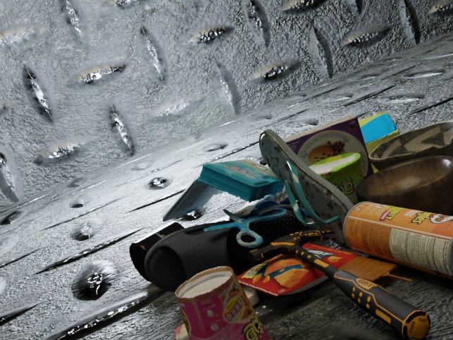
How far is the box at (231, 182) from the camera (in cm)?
107.8
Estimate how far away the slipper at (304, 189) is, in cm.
100.8
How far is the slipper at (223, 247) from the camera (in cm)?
99.4
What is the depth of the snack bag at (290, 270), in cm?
90.8
